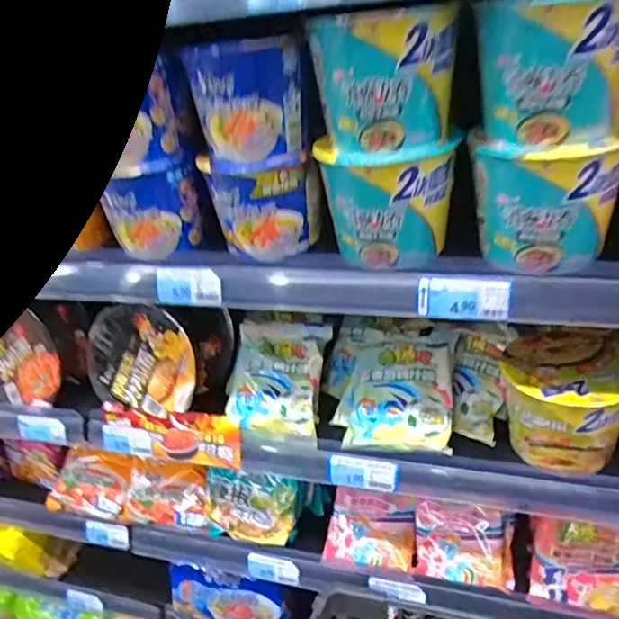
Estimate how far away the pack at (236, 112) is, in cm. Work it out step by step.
Edges: (243, 39), (243, 172)
Actual span ≈ 12.4 cm
Span in pixels = 172 - 39 = 133 px
Focal length ≈ 580 px
Distance from the camera = focal length * actual span / span in pixels = 580 * 12.4 / 133 = 54.1 cm
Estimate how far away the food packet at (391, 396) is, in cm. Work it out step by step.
Edges: (330, 422), (452, 422)
Actual span ≈ 15.4 cm
Span in pixels = 452 - 330 = 122 px
Distance from the camera = focal length * actual span / span in pixels = 580 * 15.4 / 122 = 73.2 cm
